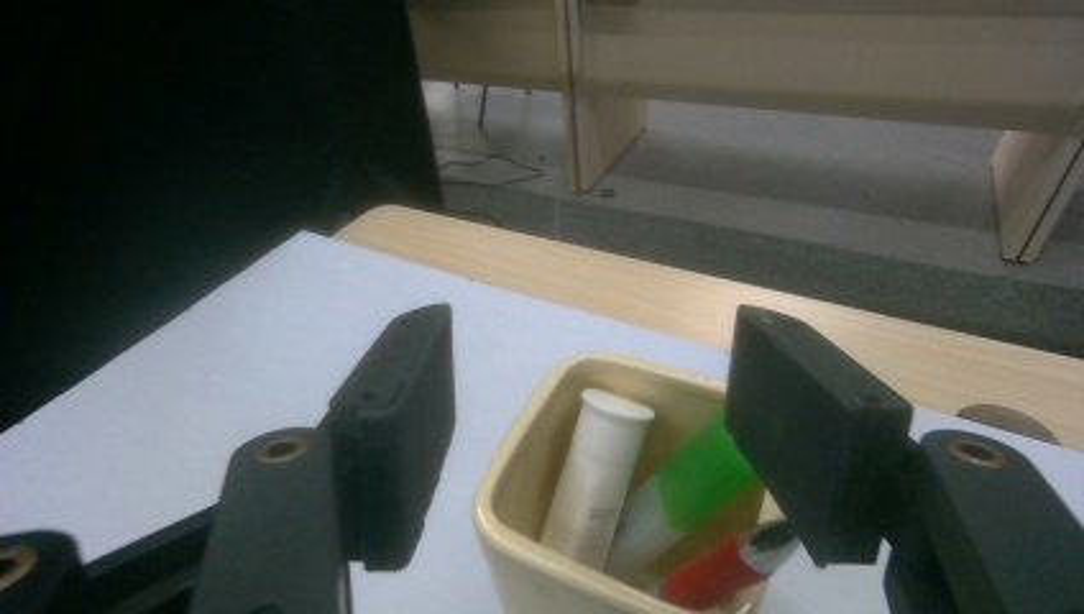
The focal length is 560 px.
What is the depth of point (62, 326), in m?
0.452
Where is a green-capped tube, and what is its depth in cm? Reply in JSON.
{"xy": [683, 495], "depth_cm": 18.2}
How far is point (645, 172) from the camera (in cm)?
202.0
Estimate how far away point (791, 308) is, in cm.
40.8
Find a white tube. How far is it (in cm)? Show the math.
Pixel: (589, 477)
Edge pixels: (564, 468), (628, 489)
Size in pixels = √((628 − 564)² + (489 − 468)²) = 67 px
Physical size ≈ 2.3 cm
Depth = focal length × physical size / size in pixels = 560 × 2.3 / 67 = 19.2 cm
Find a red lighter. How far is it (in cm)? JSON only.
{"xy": [717, 571], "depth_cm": 13.2}
